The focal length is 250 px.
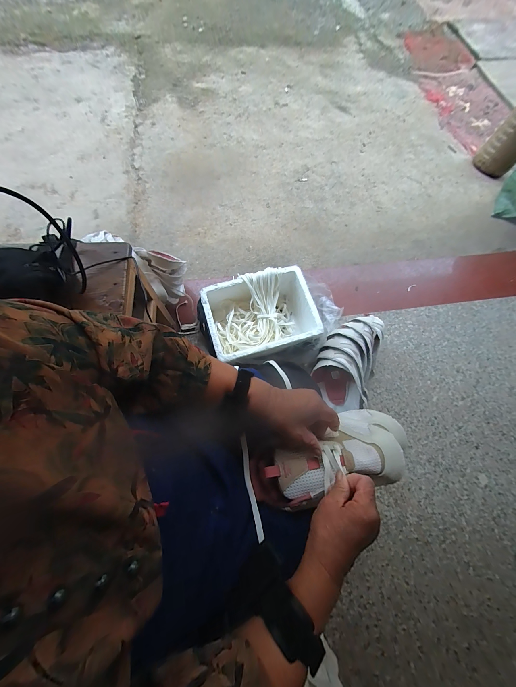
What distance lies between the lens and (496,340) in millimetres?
1002

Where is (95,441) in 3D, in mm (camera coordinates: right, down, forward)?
(-137, 83, 209)

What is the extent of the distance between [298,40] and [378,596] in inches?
127.34

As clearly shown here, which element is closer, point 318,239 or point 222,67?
point 318,239

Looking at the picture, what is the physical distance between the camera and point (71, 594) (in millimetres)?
164

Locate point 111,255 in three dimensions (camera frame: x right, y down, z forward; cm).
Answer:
(-30.5, -18.3, 51.3)

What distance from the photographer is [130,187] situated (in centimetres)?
123.0

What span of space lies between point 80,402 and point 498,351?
135.6 cm

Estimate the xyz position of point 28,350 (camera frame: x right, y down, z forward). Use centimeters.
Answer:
(-16.8, 0.5, 18.1)

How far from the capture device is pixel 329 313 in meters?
0.945

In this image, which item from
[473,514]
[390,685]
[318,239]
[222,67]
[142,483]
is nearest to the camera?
[142,483]

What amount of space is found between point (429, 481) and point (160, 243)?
1353 millimetres

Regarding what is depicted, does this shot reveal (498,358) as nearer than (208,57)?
Yes

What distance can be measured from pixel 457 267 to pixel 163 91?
2.017m

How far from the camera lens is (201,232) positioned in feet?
3.637

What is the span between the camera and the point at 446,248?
3.864 feet

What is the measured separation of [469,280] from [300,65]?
1.960 meters

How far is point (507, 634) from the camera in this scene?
0.719 meters

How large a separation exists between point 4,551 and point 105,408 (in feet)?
0.353

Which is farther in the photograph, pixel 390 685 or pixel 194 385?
pixel 390 685

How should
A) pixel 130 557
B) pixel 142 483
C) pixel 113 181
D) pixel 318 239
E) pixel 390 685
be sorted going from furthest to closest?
pixel 113 181, pixel 318 239, pixel 390 685, pixel 142 483, pixel 130 557

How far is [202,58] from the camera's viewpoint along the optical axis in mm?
1750

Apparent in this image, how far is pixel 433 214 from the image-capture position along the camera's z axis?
1.279 metres
